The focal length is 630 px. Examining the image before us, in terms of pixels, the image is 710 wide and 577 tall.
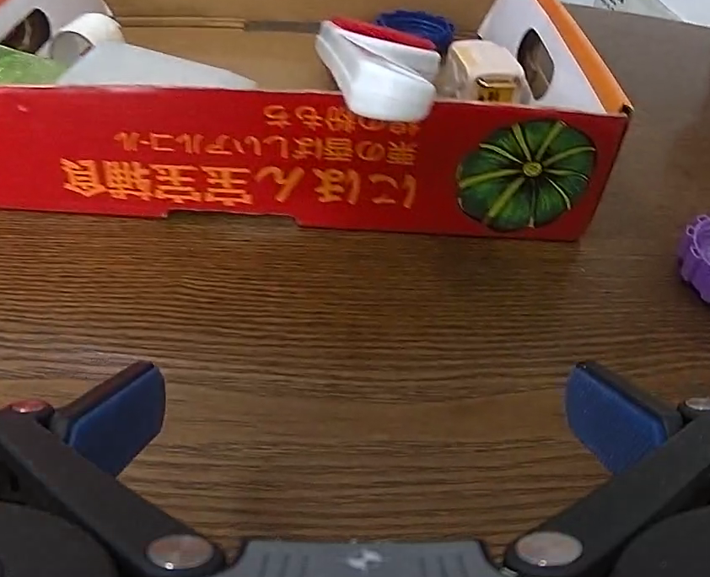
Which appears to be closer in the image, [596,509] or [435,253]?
[596,509]

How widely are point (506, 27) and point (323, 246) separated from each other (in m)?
0.218

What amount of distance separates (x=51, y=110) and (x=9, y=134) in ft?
0.089

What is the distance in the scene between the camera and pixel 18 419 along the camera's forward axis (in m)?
0.088

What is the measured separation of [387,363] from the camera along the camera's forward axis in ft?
0.748

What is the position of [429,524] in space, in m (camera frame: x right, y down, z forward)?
(0.022, 0.073, 0.184)

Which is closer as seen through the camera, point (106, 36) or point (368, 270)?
point (368, 270)

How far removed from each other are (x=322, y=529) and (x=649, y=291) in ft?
0.578

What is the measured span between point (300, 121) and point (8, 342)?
14.3 cm

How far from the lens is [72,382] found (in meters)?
0.209

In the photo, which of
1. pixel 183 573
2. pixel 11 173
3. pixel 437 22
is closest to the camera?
pixel 183 573

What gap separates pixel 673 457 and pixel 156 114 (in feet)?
0.697

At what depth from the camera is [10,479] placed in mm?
84

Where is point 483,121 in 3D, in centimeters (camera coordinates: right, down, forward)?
(4.9, -6.3, 23.0)

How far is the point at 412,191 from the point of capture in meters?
0.257

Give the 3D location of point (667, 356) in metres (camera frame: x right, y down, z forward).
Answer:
(0.126, 0.030, 0.234)

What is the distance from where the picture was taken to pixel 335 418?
0.210 metres

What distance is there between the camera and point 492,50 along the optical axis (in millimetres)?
328

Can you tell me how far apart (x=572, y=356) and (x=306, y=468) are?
0.110 m

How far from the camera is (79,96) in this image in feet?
0.724

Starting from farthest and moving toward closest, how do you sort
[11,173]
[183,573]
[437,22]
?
[437,22], [11,173], [183,573]

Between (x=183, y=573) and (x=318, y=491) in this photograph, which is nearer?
(x=183, y=573)

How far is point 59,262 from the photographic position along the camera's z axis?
0.819 ft
